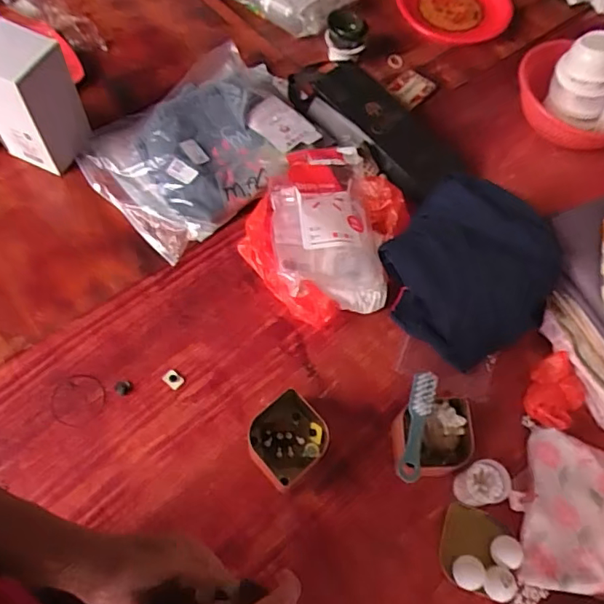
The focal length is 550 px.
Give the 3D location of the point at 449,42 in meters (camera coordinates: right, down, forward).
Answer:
(0.332, -0.584, 1.232)

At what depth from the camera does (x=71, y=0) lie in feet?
3.928

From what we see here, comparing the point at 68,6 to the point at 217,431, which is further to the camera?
the point at 68,6

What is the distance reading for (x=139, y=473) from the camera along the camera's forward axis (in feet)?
2.440

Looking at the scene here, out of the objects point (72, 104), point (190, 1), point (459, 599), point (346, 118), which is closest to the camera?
point (459, 599)

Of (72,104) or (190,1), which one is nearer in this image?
(72,104)

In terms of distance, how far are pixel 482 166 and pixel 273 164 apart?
41.8 cm

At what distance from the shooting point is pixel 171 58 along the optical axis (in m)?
1.088

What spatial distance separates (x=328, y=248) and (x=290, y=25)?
0.644 m

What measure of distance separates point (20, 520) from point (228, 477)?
1.175ft

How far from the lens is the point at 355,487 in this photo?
0.756 meters

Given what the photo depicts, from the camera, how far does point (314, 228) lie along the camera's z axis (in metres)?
0.832

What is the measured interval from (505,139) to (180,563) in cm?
98.1

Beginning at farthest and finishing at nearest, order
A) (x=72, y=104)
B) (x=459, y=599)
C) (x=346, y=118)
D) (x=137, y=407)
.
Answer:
1. (x=346, y=118)
2. (x=72, y=104)
3. (x=137, y=407)
4. (x=459, y=599)

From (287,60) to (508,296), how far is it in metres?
0.730

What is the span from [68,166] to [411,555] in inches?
32.44

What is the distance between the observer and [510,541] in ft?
2.344

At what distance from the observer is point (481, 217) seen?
2.624 feet

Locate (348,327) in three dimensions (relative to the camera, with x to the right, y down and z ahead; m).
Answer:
(0.074, 0.041, 0.862)

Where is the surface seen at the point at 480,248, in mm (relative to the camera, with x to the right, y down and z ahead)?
(265, -79, 813)

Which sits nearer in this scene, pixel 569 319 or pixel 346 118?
pixel 569 319

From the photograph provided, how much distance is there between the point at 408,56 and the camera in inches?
47.67

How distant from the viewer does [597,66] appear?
1008 millimetres
